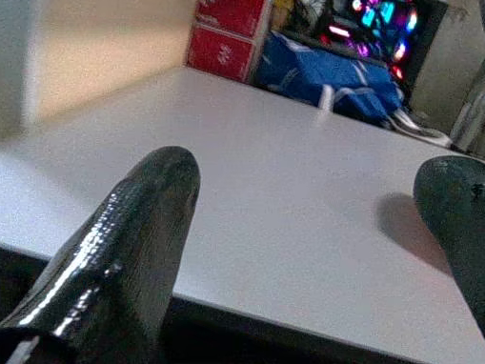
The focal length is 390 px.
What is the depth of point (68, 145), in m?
0.347
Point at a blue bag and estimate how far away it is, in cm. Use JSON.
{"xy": [333, 81], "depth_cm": 88.2}
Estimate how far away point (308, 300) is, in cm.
25.9
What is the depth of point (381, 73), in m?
0.965
